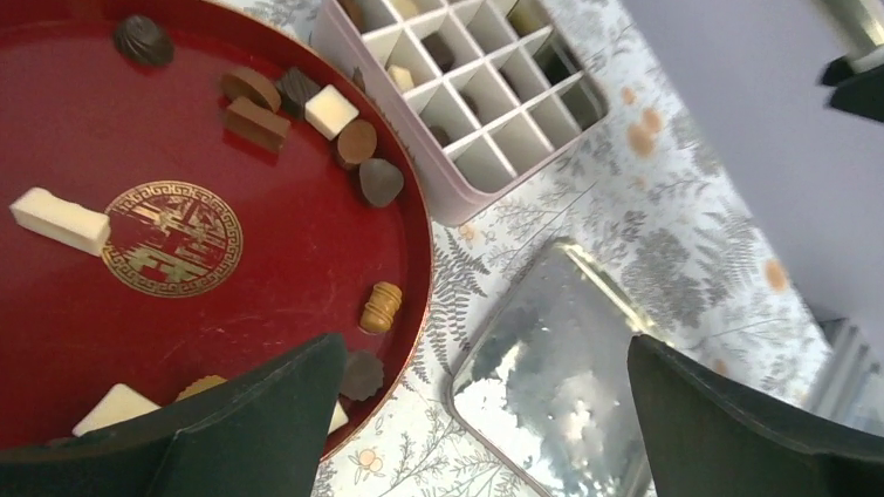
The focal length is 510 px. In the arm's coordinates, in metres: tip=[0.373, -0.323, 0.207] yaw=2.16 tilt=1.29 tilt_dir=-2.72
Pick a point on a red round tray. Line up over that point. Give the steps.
Red round tray: at (138, 318)
Spot straight below the gripper: (330, 409)
Error right in the picture ≈ -0.106 m
Error up in the picture ≈ 0.040 m
Picture right, in the arm's axes = (cos(yaw), sin(yaw)) = (cos(2.16), sin(2.16)) = (-0.556, 0.831)
Picture up, in the arm's axes = (-sin(yaw), cos(yaw)) = (-0.831, -0.556)
Move = error right × picture right + error up × picture up = -0.106 × (-0.556, 0.831) + 0.040 × (-0.831, -0.556) = (0.026, -0.110) m
New position = tip + move = (0.373, -0.323) + (0.026, -0.110) = (0.399, -0.433) m
Length of the move = √(0.026² + (-0.110)²) = 0.113 m
Lined up before moving (within 0.02 m)? 0.113 ≥ 0.02, so no
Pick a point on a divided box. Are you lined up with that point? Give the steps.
Divided box: at (511, 104)
Spot straight below the gripper: (330, 409)
Error right in the picture ≈ 0.096 m
Error up in the picture ≈ 0.228 m
Picture right, in the arm's axes = (cos(yaw), sin(yaw)) = (cos(2.16), sin(2.16)) = (-0.556, 0.831)
Picture up, in the arm's axes = (-sin(yaw), cos(yaw)) = (-0.831, -0.556)
Move = error right × picture right + error up × picture up = 0.096 × (-0.556, 0.831) + 0.228 × (-0.831, -0.556) = (-0.243, -0.047) m
New position = tip + move = (0.373, -0.323) + (-0.243, -0.047) = (0.130, -0.370) m
Length of the move = √((-0.243)² + (-0.047)²) = 0.248 m
Lined up (within 0.02 m)? 0.248 ≥ 0.02, so no
